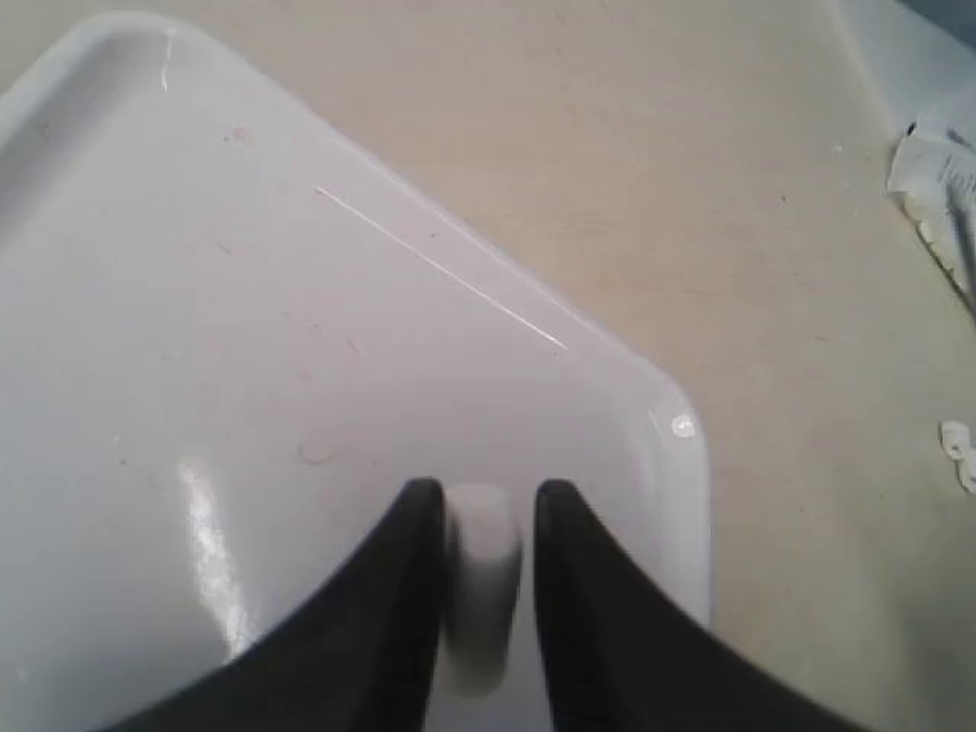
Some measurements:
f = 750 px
Up-down offset from the TCP line to the tray seen at (229, 304), per the wrist camera (centimetres)? No need to be exact.
Answer:
1 up
How far away does the tray seen at (229, 304) sit from the point where this was shot (centimetres)? No need to be exact. Leave out the unit.
Answer:
20
Relative to where the hand is now, is the tray seen at (229, 304) left or right?
Answer:
left
